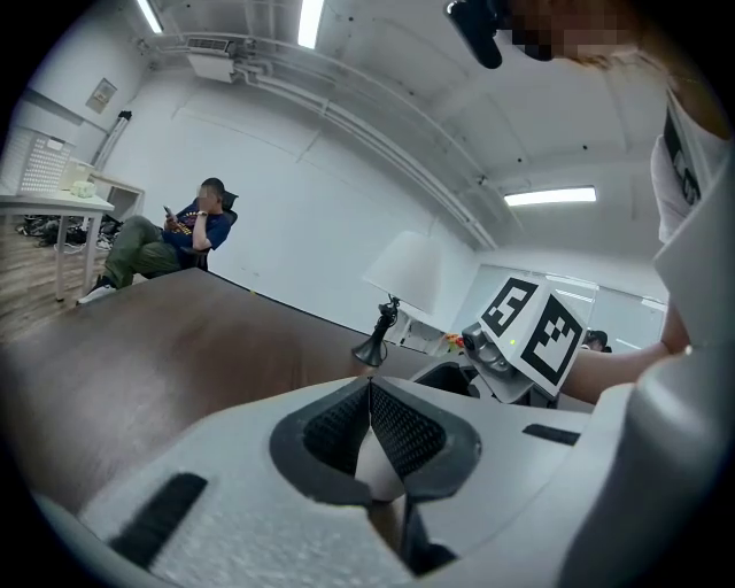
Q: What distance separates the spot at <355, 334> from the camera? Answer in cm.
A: 62.3
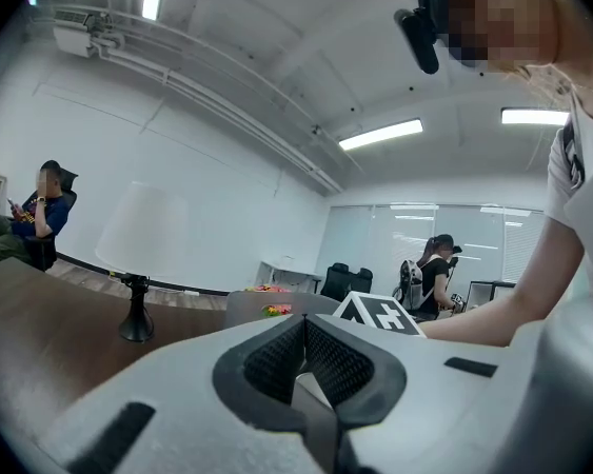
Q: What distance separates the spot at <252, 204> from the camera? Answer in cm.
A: 270.8
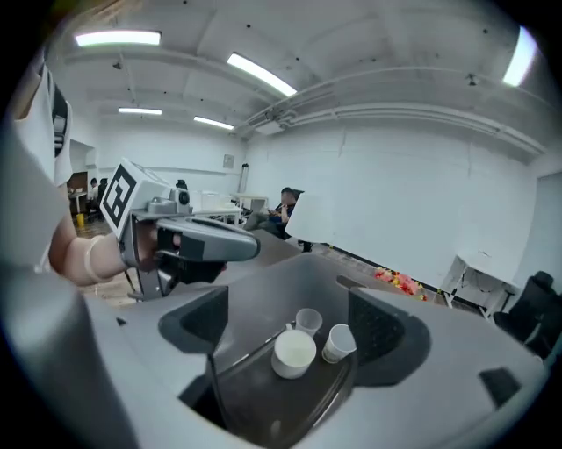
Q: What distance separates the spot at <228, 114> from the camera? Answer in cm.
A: 322.8
